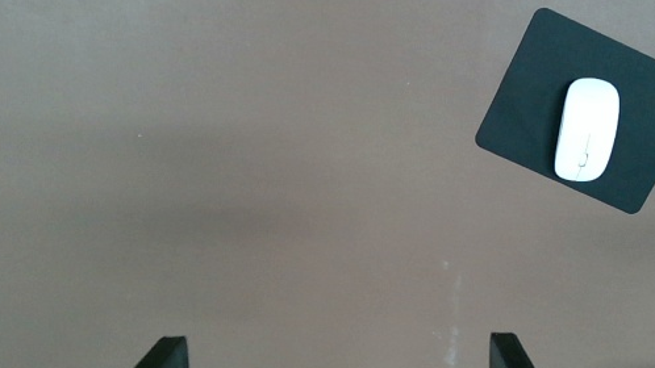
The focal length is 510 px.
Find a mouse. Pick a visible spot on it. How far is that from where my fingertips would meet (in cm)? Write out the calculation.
Where the fingertips would meet: pixel (341, 344), depth ≈ 16.4 cm
Mouse: pixel (593, 100), depth ≈ 53.0 cm
Forward = object depth − fingertip depth = 53.0 − 16.4 = 36.6 cm
Right of the fingertips ≈ 24.0 cm
Down from the fingertips ≈ -11.6 cm
Total distance = √(forward² + right² + down²) = √(36.6² + 24.0² + (-11.6)²) = 45.3 cm
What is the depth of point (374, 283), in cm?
59.8
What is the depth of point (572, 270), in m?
0.589
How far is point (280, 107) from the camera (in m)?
0.562
